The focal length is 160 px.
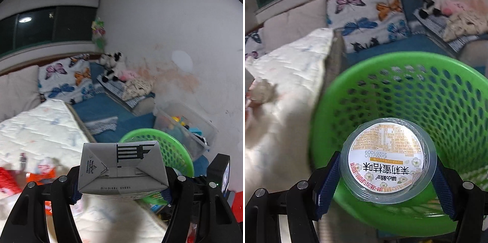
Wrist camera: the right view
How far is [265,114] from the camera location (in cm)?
23.6

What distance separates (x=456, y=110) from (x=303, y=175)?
0.924ft

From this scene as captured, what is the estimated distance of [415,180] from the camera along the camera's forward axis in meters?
0.096

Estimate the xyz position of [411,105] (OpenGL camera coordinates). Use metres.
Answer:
(0.097, 0.034, -0.327)

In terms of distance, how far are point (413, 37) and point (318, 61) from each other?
98.1 centimetres

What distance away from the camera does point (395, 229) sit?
0.354 feet

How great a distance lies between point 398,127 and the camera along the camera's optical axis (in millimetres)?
116

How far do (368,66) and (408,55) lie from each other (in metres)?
0.073

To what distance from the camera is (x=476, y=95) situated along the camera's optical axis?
21.0cm

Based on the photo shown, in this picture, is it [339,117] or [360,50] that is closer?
[339,117]

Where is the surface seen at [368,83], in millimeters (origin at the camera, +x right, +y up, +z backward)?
(3, 64, -260)

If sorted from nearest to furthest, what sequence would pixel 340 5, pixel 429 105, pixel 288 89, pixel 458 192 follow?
pixel 458 192 → pixel 288 89 → pixel 429 105 → pixel 340 5

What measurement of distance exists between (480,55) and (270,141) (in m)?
0.917

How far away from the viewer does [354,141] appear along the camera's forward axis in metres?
0.115

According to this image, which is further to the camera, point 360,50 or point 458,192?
point 360,50

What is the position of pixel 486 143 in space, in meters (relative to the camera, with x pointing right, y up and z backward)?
(0.186, -0.037, -0.191)

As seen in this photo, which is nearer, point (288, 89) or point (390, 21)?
point (288, 89)

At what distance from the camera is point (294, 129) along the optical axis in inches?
7.79

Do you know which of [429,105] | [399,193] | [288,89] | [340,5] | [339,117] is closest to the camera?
[399,193]

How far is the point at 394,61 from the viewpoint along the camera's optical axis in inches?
9.90

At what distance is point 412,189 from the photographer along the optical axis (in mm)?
93

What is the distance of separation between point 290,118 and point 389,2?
1095 millimetres

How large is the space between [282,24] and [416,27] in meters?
1.064
